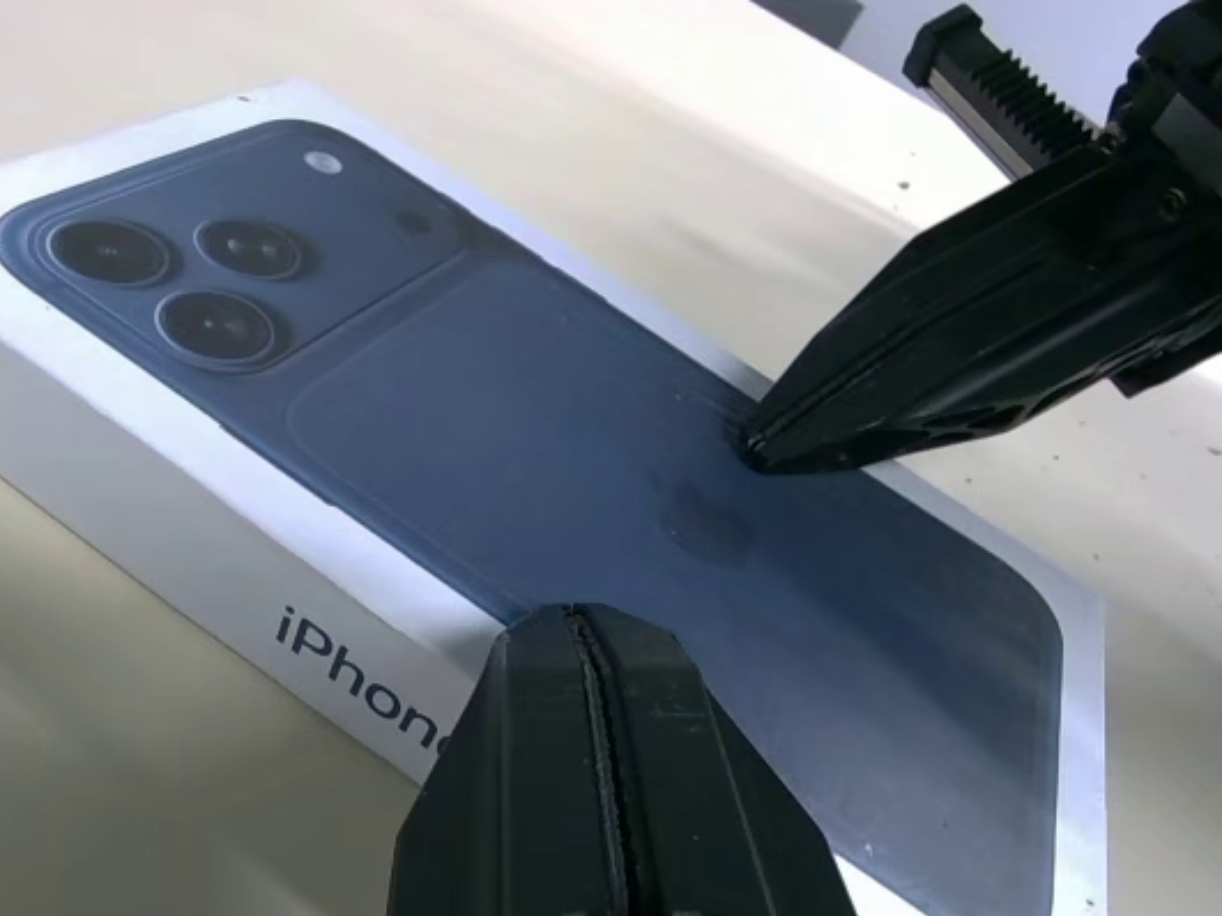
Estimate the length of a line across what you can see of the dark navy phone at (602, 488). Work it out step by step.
True size ~ 16.8 cm
Edges: (137, 168), (1055, 800)
Size in the image = sqrt((1055 - 137)**2 + (800 - 168)**2) = 1115 px
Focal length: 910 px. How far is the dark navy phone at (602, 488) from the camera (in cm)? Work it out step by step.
Distance from the camera = focal length * true size / size in the image = 910 * 16.8 / 1115 = 13.7 cm
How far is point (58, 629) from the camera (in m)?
0.124
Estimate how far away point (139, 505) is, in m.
0.123
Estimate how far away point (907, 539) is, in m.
0.151
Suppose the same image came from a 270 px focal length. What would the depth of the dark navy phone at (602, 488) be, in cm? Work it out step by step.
Distance from the camera = focal length * true size / size in the image = 270 * 16.8 / 1115 = 4.1 cm
